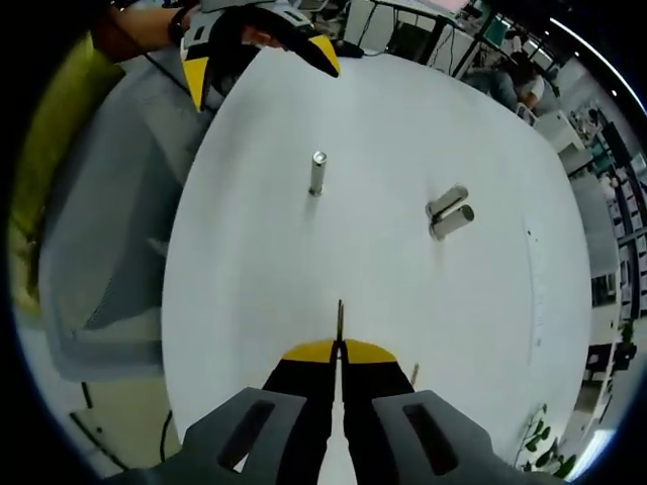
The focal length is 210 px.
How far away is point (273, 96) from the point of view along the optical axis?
28.2 cm

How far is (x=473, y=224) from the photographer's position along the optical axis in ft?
0.874

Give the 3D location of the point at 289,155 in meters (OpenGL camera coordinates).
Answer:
(-0.056, 0.118, -0.253)

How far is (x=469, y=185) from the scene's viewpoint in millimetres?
286

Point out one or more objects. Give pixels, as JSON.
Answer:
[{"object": "thin metal cotter pin", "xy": [340, 321]}]

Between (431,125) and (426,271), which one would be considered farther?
(431,125)

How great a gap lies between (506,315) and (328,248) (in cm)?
29.3

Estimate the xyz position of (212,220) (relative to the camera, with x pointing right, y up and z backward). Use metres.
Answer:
(-0.139, 0.030, -0.219)

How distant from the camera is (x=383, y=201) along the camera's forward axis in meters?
0.253

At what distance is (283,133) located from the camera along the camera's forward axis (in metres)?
0.262

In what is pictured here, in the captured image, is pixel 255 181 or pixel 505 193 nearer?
pixel 255 181

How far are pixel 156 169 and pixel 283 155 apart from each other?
0.191 m

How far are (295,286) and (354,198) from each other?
4.76 inches

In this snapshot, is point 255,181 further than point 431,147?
No

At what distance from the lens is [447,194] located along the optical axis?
21.8 centimetres

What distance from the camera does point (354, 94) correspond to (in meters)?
0.305

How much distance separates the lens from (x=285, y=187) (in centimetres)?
24.1

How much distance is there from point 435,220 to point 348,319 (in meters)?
0.166
